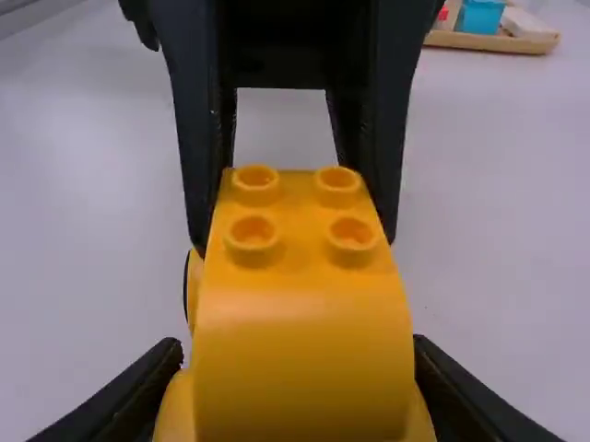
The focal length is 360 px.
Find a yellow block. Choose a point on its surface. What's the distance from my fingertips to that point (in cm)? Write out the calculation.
Where the fingertips would meet: at (298, 357), depth ≈ 9.5 cm
Yellow block: at (304, 356), depth ≈ 5.5 cm
Ahead = object depth − fingertip depth = 5.5 − 9.5 = -4.0 cm
Right of the fingertips ≈ 0.1 cm
Down from the fingertips ≈ -1.5 cm
Total distance = √(ahead² + right² + down²) = √((-4.0)² + 0.1² + (-1.5)²) = 4.3 cm
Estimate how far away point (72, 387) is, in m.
0.106
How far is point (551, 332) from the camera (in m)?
0.126
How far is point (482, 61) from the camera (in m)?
0.330
